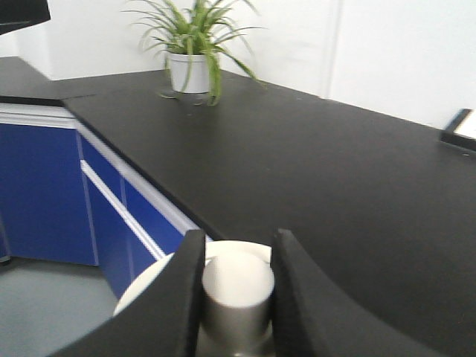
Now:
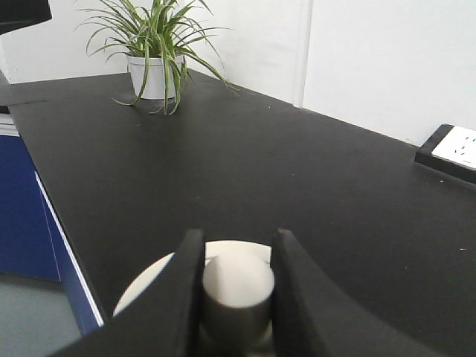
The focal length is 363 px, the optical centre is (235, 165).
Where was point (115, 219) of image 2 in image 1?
[212, 184]
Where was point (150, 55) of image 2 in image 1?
[193, 52]
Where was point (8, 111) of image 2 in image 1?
[62, 104]
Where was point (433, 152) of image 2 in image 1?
[456, 131]
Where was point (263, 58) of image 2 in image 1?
[289, 55]
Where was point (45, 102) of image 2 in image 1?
[95, 95]
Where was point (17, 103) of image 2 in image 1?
[69, 96]
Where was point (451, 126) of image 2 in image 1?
[470, 110]
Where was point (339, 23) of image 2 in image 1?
[366, 23]
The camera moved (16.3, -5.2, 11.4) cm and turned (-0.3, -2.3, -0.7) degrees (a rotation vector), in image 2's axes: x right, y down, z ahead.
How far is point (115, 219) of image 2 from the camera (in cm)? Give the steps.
Same point in image 1: (212, 184)
Lens distortion: small
Corrected for the turn = (212, 184) rotated by (0.3, 2.3, 0.7) degrees = (226, 182)
Disparity in x = 226 − 115 = 111 px
Pixels from centre = 226 − 235 = -9 px
Depth = (focal length × move right − pixels from centre × move ahead) ÷ disparity = (363 × 16.3 − (-9) × 11.4) ÷ 111 = (5916.9 − (-102.6)) ÷ 111 = 6019.5 ÷ 111 = 54.2 cm
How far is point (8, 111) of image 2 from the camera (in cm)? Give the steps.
Same point in image 1: (62, 104)
Lens distortion: small
Corrected for the turn = (62, 104) rotated by (0.3, 2.3, 0.7) degrees = (80, 101)
Disparity in x = 80 − 8 = 72 px
Pixels from centre = 80 − 235 = -155 px
Depth = (focal length × move right − pixels from centre × move ahead) ÷ disparity = (363 × 16.3 − (-155) × 11.4) ÷ 72 = (5916.9 − (-1767)) ÷ 72 = 7683.9 ÷ 72 = 106.7 cm
